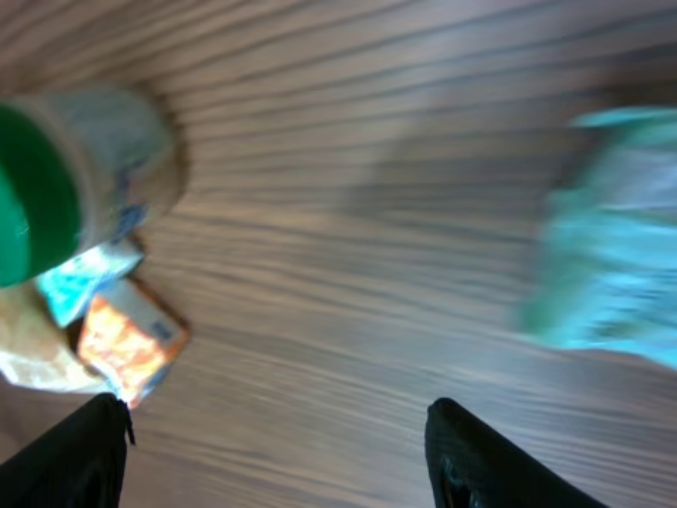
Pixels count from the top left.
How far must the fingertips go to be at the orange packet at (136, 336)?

The fingertips are 17.2 cm from the orange packet at (136, 336).

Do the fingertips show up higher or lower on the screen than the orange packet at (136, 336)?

In the frame, the fingertips appear lower than the orange packet at (136, 336).

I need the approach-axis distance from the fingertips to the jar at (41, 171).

Approximately 7.8 cm.

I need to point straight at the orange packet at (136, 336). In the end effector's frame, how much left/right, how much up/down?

The alignment correction needed for the orange packet at (136, 336) in gripper coordinates is 8.2 cm to the left and 7.2 cm down.

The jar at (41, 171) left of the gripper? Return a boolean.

true

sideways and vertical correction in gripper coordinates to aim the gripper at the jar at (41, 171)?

To center the jar at (41, 171) on the tool axis, the gripper moves 8.3 cm to the left and 3.2 cm up.

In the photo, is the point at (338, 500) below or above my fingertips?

The point at (338, 500) appears below the fingertips in the photo.

